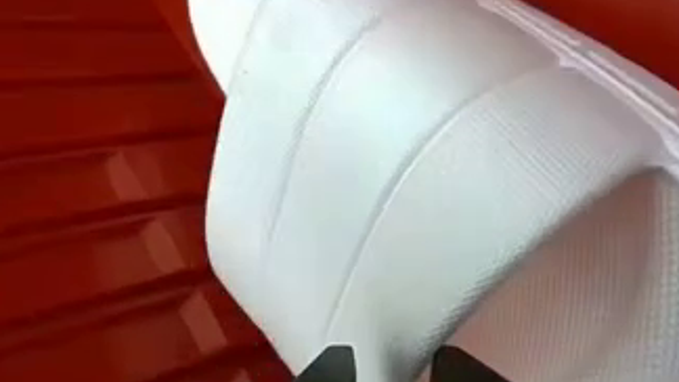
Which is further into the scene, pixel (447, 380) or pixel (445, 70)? Pixel (445, 70) is further away.
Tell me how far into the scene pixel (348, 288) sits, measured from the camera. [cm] Close to 13 centimetres.
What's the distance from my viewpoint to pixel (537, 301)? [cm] Depth: 13 centimetres.
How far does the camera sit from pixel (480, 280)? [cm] Its depth is about 11 centimetres.
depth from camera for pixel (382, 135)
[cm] Somewhere near 13 centimetres.
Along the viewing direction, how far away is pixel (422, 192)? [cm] The camera is 12 centimetres from pixel (422, 192).
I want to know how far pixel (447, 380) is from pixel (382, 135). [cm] Around 5 centimetres.
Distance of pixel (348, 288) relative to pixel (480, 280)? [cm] Estimated: 3 centimetres.
